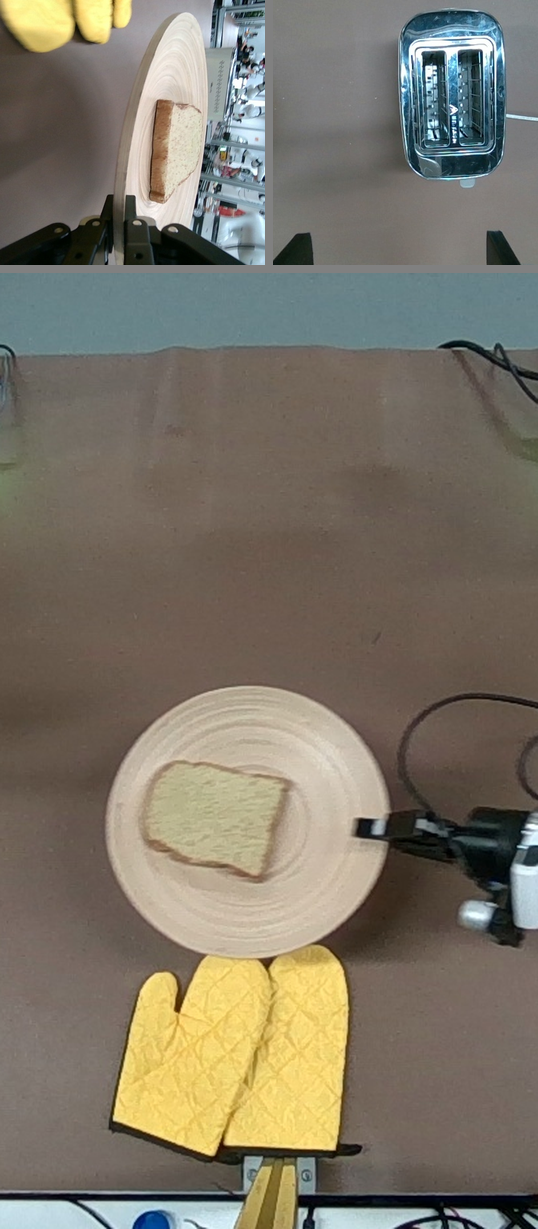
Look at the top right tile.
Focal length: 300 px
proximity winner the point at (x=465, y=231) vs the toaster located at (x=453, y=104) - The toaster located at (x=453, y=104).
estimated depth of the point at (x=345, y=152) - 63.3 centimetres.
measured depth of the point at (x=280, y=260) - 12.5 centimetres.
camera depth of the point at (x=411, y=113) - 43.5 centimetres.
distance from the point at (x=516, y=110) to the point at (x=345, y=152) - 36.9 centimetres.
